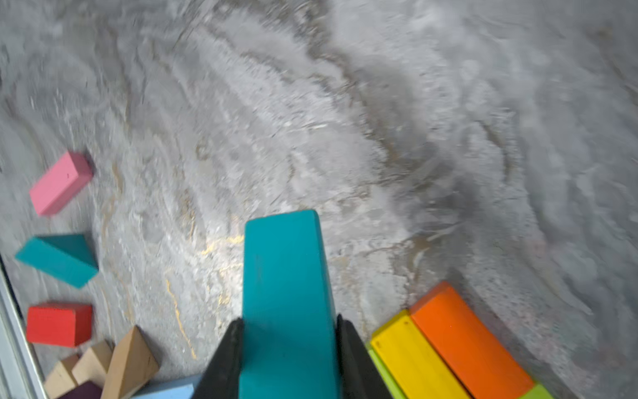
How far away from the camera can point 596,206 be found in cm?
18.1

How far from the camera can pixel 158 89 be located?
0.23 m

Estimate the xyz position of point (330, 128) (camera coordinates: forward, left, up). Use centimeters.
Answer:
(20.8, -0.7, 5.0)

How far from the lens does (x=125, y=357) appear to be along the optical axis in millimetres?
209

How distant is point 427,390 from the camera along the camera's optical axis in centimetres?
17.7

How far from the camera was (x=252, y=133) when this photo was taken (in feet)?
0.72

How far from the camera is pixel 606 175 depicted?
0.18 metres

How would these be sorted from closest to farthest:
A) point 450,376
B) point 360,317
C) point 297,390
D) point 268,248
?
point 297,390 < point 268,248 < point 450,376 < point 360,317

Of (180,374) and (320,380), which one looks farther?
(180,374)

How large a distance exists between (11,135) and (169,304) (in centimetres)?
25.1

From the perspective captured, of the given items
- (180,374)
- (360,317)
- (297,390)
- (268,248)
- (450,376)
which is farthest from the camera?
(180,374)

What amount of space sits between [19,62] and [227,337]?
0.39 meters

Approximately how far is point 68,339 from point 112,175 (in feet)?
0.44

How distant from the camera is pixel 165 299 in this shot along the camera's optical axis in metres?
0.23

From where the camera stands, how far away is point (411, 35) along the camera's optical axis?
0.658 ft

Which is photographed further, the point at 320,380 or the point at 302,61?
the point at 302,61

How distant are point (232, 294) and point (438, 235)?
0.15m

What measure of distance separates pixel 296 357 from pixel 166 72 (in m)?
0.25

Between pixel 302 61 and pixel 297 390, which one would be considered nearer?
pixel 297 390

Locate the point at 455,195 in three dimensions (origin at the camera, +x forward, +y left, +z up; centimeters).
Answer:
(19.3, -8.8, 0.3)

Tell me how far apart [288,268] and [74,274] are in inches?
9.90

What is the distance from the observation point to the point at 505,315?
0.19 metres

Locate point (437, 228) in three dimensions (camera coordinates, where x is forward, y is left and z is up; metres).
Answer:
(0.193, -0.076, -0.017)
